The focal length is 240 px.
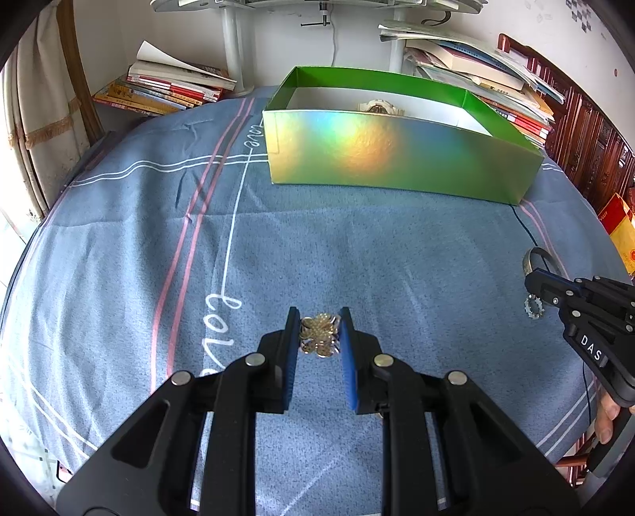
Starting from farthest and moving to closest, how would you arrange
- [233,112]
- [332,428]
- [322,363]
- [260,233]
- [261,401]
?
[233,112] > [260,233] > [322,363] > [332,428] > [261,401]

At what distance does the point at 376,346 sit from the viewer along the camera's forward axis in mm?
86

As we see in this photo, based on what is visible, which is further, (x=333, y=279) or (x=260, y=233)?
(x=260, y=233)

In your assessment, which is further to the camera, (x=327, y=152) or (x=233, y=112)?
(x=233, y=112)

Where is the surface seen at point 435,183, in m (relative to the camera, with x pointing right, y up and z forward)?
(0.110, 0.064, 0.201)

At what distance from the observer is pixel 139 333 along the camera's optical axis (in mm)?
127

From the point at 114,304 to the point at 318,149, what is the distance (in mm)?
208

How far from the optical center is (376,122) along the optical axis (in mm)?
160

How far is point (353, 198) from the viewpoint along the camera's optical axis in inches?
8.08

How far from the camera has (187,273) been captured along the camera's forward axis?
0.520 ft

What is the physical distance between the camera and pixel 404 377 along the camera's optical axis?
0.064 metres

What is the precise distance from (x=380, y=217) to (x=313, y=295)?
87mm

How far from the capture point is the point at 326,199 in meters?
0.205

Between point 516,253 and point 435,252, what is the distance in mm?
94

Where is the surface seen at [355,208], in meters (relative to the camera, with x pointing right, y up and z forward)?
(0.031, 0.036, 0.198)

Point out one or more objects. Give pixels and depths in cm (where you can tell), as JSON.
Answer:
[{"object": "blue cloth", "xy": [357, 258], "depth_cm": 16.8}, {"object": "small toothed ring", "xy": [533, 307]}, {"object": "shiny green box", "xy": [397, 159], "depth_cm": 18.5}, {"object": "pale watch", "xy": [379, 106], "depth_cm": 26.1}, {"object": "white lamp post", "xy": [232, 48]}, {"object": "bunched gold chain", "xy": [320, 335]}]

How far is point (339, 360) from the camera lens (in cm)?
12.6

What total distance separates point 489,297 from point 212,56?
654 mm
